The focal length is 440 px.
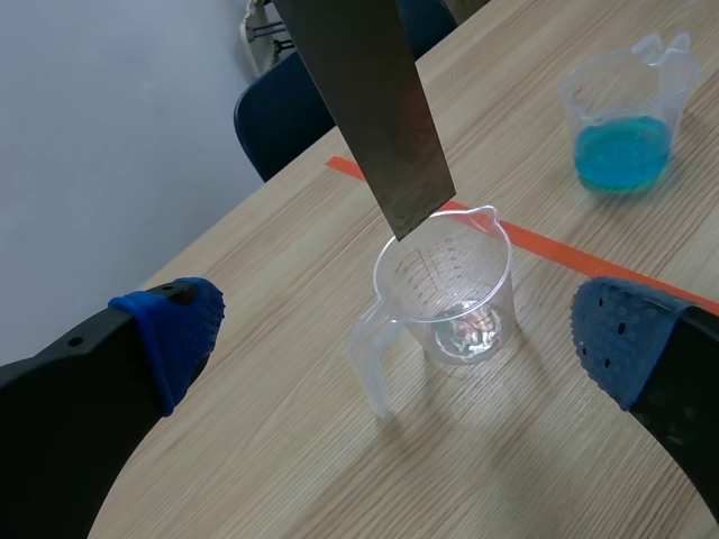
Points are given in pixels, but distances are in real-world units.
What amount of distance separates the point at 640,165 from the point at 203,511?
1.460ft

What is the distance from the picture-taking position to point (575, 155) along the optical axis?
15.40 inches

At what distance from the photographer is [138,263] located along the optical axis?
3.234 ft

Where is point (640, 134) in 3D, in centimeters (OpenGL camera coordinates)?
(21.4, 11.1, -33.6)

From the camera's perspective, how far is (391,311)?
0.295 meters

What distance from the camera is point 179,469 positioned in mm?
371

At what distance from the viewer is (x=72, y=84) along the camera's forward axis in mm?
949

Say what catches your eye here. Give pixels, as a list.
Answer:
- blue-liquid cup (625, 111)

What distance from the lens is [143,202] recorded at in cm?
106.5

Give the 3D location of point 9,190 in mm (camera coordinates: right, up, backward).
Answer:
(-595, 149, -735)

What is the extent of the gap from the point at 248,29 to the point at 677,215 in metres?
2.182

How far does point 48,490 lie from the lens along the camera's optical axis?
6.5 centimetres

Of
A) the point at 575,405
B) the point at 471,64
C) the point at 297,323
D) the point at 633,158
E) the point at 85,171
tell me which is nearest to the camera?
the point at 575,405

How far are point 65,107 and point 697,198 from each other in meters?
1.092

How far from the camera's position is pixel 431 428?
12.33 inches

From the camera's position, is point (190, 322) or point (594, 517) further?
point (594, 517)

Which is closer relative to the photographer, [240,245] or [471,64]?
[240,245]

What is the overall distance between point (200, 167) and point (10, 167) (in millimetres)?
654
